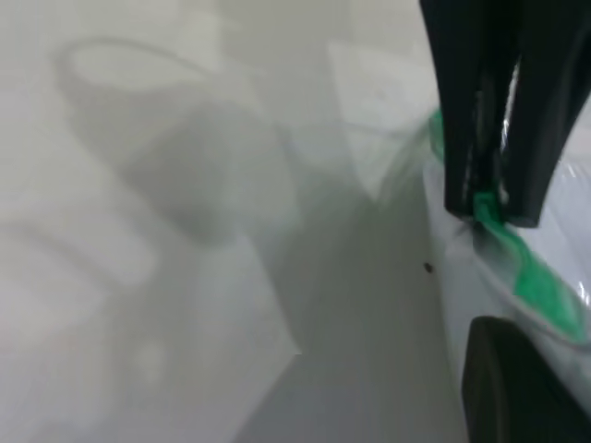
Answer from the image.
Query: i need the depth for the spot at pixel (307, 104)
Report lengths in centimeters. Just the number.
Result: 30.5
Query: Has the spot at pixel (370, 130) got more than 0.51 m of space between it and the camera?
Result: no
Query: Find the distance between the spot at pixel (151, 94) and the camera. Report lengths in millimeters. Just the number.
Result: 262
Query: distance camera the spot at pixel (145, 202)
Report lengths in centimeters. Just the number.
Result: 22.6
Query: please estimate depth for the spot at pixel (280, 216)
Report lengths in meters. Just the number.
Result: 0.251
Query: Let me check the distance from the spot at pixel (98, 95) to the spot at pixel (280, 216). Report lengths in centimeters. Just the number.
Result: 9.4
